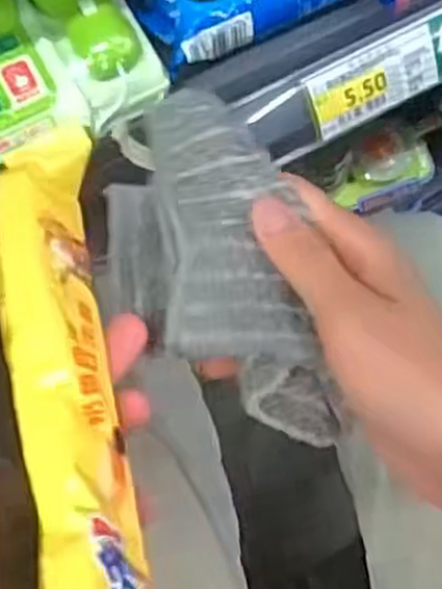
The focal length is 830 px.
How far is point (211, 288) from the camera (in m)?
0.311
